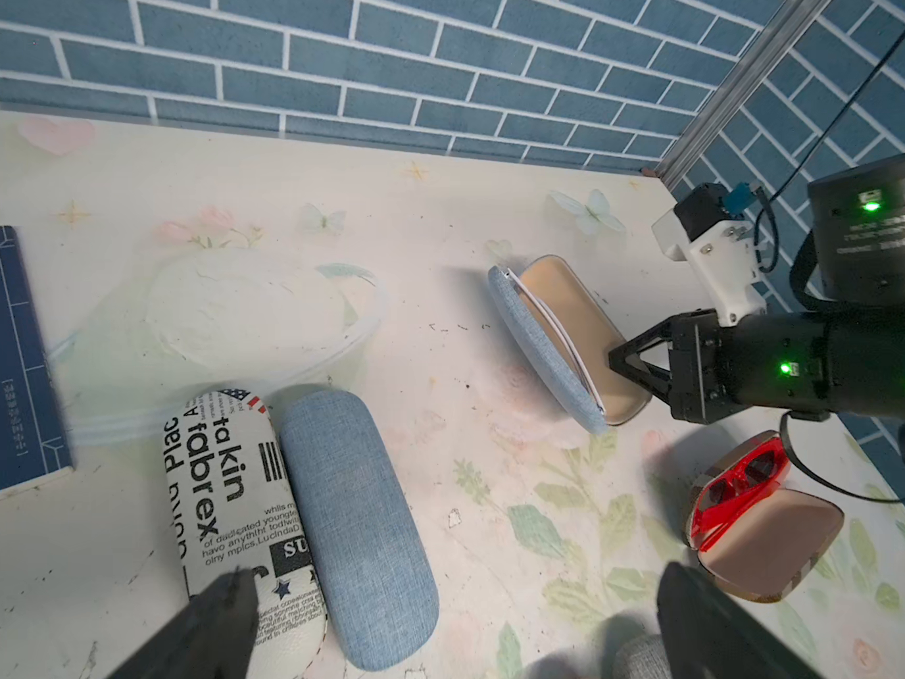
(1) how far till the fingertips are even with the blue case at pixel (371, 564)
Measure in centimeters. Number only.
Solution: 10.2
(2) Tell me the gap between the fingertips and the pale flower-print table cover at pixel (16, 597). Measure in centimeters. Number only.
Solution: 26.8
(3) Is the blue case at pixel (371, 564) to your left, gripper-wise? Return a boolean.
Solution: True
